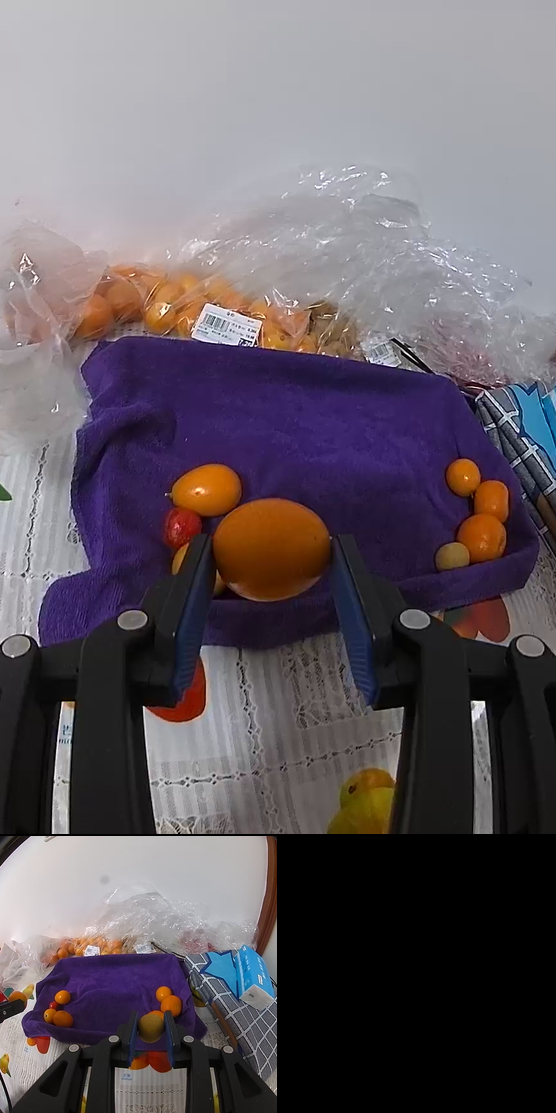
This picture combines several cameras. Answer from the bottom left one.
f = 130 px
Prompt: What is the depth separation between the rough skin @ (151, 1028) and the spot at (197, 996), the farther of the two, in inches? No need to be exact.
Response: 7 in, approximately.

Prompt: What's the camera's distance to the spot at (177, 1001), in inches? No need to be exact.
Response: Estimated at 9 in.

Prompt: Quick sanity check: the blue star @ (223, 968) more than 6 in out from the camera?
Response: Yep

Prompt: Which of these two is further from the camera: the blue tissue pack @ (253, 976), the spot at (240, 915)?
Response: That would be the spot at (240, 915).

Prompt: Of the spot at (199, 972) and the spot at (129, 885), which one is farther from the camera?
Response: The spot at (129, 885), I'd say.

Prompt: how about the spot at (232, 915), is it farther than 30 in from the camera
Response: Nope

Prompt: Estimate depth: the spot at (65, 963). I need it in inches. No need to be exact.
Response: Roughly 13 in from the viewpoint.

